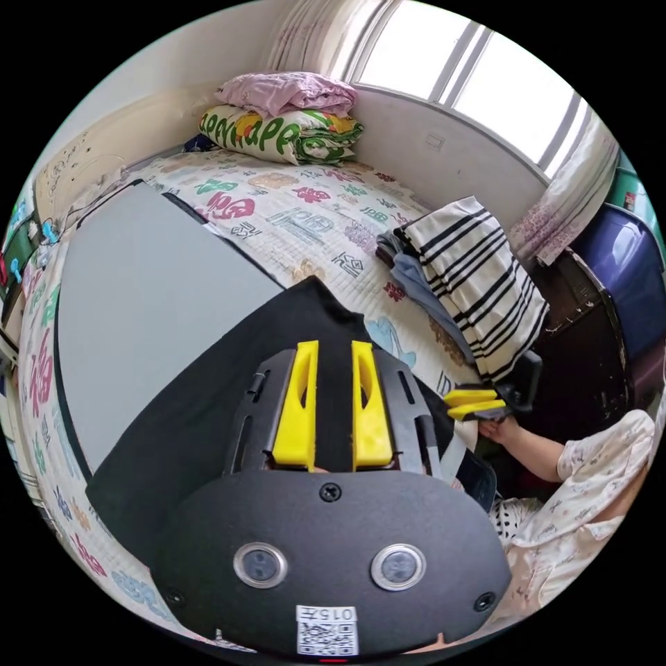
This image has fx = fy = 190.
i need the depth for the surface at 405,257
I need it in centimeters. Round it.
about 54cm
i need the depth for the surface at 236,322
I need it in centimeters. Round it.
about 40cm
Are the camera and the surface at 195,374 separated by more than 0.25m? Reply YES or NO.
YES
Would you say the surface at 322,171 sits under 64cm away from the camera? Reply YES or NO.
NO
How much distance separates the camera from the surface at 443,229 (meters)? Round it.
about 0.48m
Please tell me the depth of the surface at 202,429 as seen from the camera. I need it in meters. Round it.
about 0.30m
